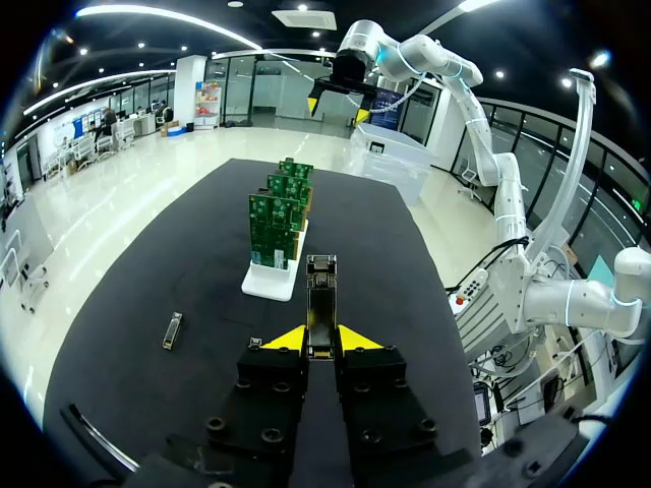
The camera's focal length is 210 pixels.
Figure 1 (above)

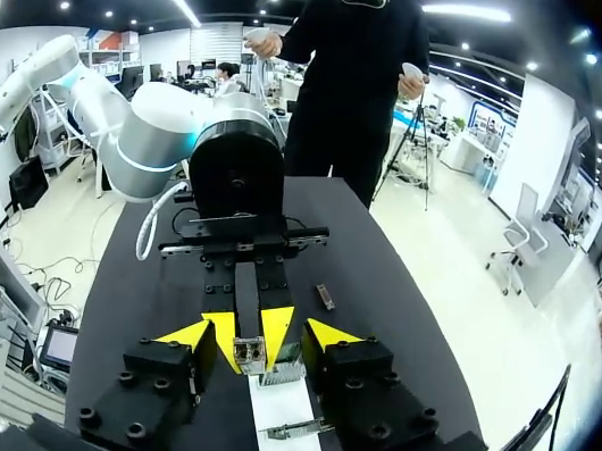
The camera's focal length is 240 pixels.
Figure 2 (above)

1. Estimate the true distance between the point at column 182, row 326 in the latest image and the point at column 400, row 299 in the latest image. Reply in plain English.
The point at column 182, row 326 in the latest image and the point at column 400, row 299 in the latest image sit about 0.40 m from each other.
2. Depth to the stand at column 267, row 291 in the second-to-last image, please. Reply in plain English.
The distance from the camera to the stand at column 267, row 291 in the second-to-last image is 0.32 m.
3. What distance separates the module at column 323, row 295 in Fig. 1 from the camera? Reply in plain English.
The distance between the camera and the module at column 323, row 295 in Fig. 1 comes out to 0.12 m.
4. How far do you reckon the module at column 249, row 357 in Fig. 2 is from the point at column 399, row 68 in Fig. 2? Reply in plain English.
The point at column 399, row 68 in Fig. 2 lies at a distance from the module at column 249, row 357 in Fig. 2 of about 0.95 m.
